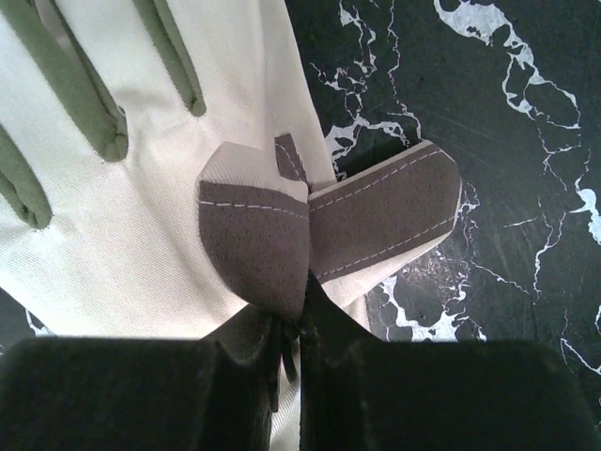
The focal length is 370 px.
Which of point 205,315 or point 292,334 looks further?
point 205,315

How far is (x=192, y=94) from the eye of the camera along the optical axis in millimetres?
142

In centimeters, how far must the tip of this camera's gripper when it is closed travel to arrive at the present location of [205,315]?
4.9

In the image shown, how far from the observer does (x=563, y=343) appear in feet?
0.636

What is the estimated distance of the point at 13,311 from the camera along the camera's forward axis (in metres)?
0.198

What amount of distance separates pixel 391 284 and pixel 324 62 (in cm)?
11.1

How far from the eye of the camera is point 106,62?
0.135 m

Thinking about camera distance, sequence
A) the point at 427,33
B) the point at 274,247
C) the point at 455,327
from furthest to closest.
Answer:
the point at 455,327
the point at 427,33
the point at 274,247

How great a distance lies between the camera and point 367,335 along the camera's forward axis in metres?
0.083

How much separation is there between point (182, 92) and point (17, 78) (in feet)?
0.190

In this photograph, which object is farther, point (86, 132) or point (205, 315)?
point (205, 315)

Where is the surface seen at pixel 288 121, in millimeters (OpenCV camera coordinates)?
(-5, -45, 155)

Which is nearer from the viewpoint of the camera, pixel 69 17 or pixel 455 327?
pixel 69 17

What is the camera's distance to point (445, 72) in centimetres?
16.2

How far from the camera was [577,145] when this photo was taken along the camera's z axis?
0.168 metres

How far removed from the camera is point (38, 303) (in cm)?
16.0

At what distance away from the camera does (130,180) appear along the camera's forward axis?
0.148m

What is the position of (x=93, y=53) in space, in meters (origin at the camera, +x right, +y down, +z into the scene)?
(-0.076, -0.065, 0.134)

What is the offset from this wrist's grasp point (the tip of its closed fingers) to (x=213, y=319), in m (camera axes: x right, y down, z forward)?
(-0.038, 0.022, 0.020)

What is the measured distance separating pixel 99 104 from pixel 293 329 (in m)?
0.111

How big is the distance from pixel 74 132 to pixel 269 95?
3.03 inches

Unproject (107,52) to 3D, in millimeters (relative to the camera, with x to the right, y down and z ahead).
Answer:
(-71, -65, 134)

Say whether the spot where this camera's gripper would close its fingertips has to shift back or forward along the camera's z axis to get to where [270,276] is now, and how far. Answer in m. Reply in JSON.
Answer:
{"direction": "back", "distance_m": 0.048}

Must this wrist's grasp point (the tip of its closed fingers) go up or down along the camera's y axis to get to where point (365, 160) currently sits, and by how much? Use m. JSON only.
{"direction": "up", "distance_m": 0.052}

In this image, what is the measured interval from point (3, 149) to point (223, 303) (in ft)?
0.341

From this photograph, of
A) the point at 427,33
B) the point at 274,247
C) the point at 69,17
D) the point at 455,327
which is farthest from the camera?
the point at 455,327

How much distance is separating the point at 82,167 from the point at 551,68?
0.667ft
